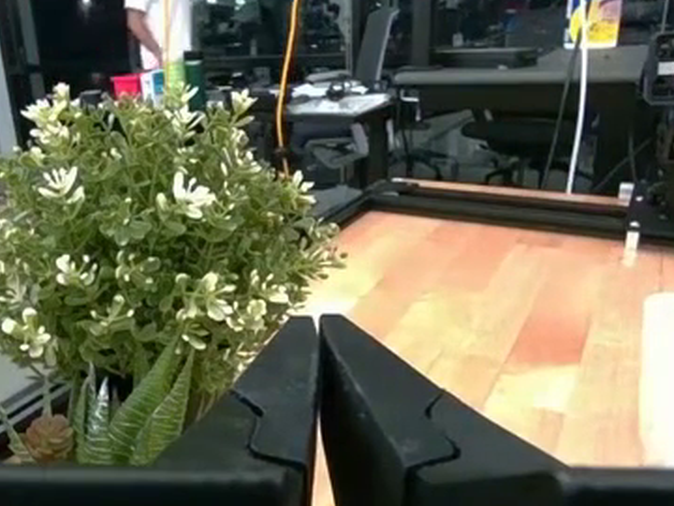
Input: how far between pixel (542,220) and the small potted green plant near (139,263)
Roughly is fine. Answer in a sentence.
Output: The vector from pixel (542,220) to the small potted green plant near (139,263) has a length of 60 centimeters.
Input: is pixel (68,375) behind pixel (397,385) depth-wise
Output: yes
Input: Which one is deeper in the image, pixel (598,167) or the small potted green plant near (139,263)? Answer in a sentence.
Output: As for the small potted green plant near (139,263) and pixel (598,167), the farther away is pixel (598,167).
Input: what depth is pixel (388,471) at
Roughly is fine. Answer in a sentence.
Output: Seen from the camera, pixel (388,471) lies at a depth of 7 centimeters.
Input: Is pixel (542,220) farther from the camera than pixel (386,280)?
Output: yes
